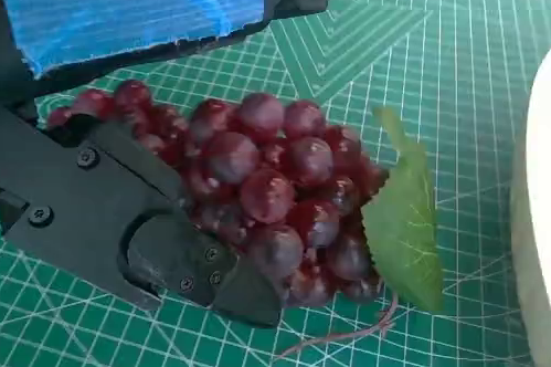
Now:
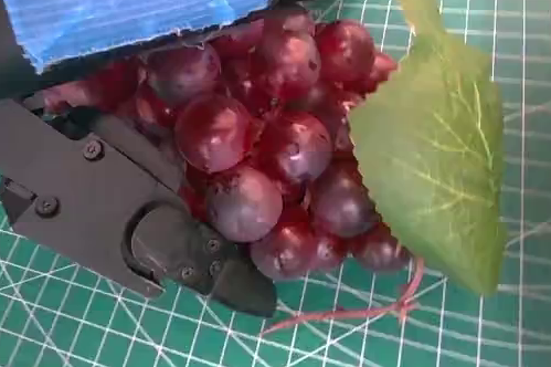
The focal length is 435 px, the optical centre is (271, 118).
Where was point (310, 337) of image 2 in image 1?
[313, 353]
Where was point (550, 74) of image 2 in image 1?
[472, 172]
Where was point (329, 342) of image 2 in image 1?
[326, 356]
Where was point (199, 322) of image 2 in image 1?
[223, 341]
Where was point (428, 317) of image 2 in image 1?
[397, 338]
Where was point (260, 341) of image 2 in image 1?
[272, 356]
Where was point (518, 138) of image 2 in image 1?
[449, 213]
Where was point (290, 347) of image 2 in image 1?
[297, 360]
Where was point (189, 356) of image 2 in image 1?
out of view
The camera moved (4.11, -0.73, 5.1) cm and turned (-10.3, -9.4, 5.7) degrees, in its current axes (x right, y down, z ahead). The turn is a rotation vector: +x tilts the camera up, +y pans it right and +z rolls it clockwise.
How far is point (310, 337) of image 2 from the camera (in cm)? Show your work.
Same point in image 1: (313, 353)
Lens distortion: small
With the camera's turn undone = (313, 353) rotated by (10.3, 9.4, -5.7) degrees = (400, 257)
Shift in x = 400 - 310 = 90 px
Pixels from centre = 400 - 271 = 129 px
Depth = (focal length · move right - pixels from centre · move ahead) / shift = (435 · 4.11 - 129 · 5.1) / 90 = (1787.85 - 657.9) / 90 = 1129.95 / 90 = 12.6 cm
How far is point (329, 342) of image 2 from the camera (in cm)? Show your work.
Same point in image 1: (326, 356)
Lens distortion: small
With the camera's turn undone = (326, 356) rotated by (10.3, 9.4, -5.7) degrees = (413, 260)
Shift in x = 413 - 329 = 84 px
Pixels from centre = 413 - 271 = 142 px
Depth = (focal length · move right - pixels from centre · move ahead) / shift = (435 · 4.11 - 142 · 5.1) / 84 = (1787.85 - 724.2) / 84 = 1063.65 / 84 = 12.7 cm
